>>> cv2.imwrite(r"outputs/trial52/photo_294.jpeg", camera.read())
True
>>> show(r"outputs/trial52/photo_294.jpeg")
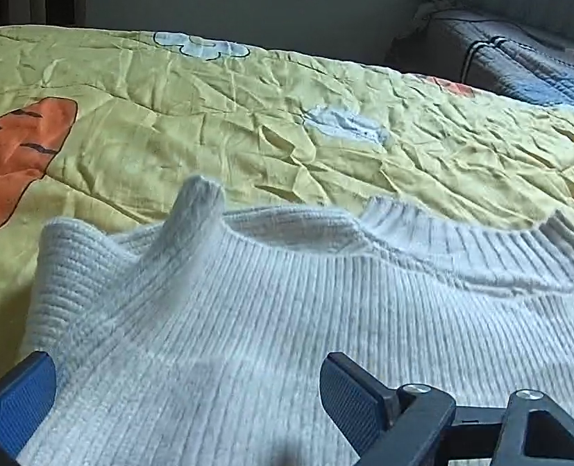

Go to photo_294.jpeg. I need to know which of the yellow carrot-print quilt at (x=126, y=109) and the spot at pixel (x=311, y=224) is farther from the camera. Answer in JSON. {"result": "yellow carrot-print quilt at (x=126, y=109)"}
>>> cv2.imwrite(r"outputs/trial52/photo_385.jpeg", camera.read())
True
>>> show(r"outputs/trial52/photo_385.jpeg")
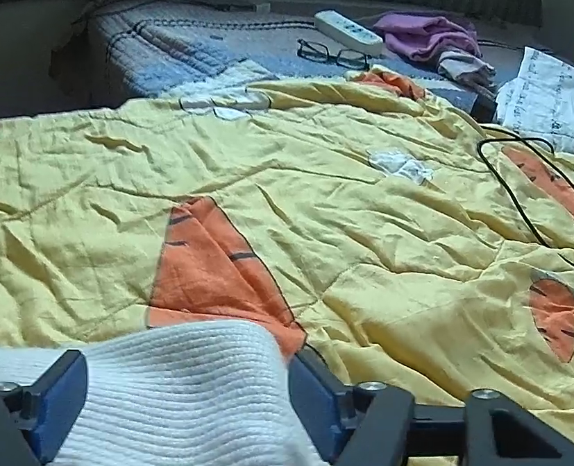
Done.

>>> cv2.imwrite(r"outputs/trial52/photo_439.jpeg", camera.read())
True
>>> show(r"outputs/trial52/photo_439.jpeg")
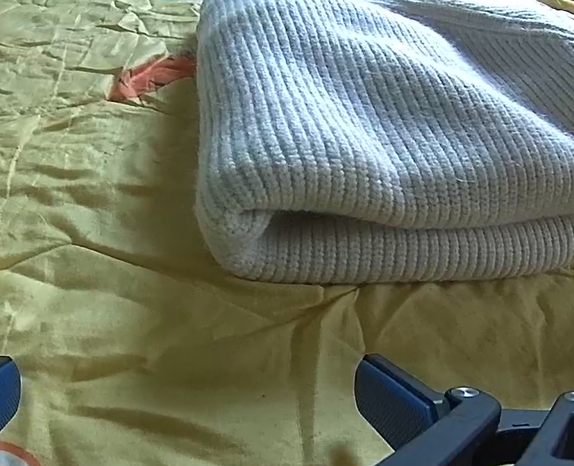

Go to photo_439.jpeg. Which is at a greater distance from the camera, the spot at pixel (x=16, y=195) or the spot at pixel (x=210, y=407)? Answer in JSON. {"result": "spot at pixel (x=16, y=195)"}
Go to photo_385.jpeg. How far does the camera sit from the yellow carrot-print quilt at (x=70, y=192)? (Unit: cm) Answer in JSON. {"result_cm": 39.1}
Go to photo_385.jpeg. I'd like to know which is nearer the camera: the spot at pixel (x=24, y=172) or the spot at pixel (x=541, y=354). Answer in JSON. {"result": "spot at pixel (x=541, y=354)"}
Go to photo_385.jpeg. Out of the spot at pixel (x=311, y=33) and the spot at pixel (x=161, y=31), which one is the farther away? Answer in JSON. {"result": "spot at pixel (x=311, y=33)"}
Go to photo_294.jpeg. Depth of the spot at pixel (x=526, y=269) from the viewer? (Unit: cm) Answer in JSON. {"result_cm": 29.7}
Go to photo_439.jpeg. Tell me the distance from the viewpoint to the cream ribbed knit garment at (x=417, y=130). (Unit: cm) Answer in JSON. {"result_cm": 20.5}
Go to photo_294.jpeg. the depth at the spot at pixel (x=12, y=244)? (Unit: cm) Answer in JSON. {"result_cm": 23.4}
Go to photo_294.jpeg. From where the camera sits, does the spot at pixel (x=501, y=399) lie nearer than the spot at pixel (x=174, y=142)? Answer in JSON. {"result": true}
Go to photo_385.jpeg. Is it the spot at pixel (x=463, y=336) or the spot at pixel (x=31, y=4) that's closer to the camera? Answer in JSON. {"result": "spot at pixel (x=463, y=336)"}
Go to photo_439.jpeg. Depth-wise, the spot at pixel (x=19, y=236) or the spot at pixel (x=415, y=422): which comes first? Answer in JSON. {"result": "spot at pixel (x=415, y=422)"}
